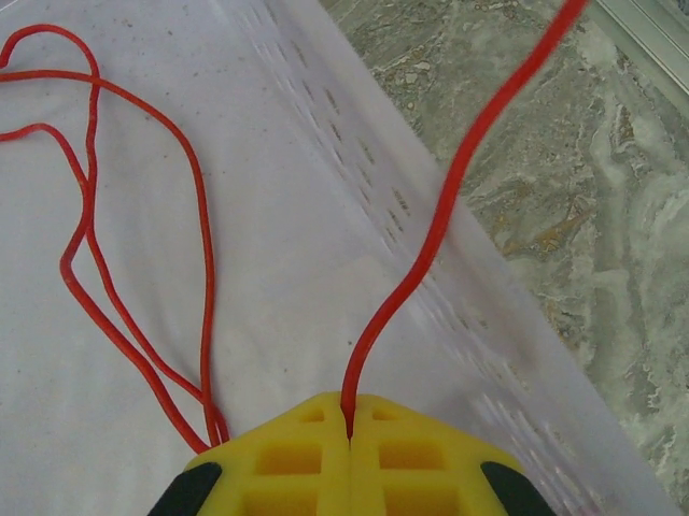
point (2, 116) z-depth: 0.180 meters
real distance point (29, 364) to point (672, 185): 0.255 meters
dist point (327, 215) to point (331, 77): 0.075 meters
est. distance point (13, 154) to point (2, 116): 0.019 meters
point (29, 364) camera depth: 0.163 meters
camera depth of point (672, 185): 0.155 meters
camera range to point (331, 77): 0.089 meters
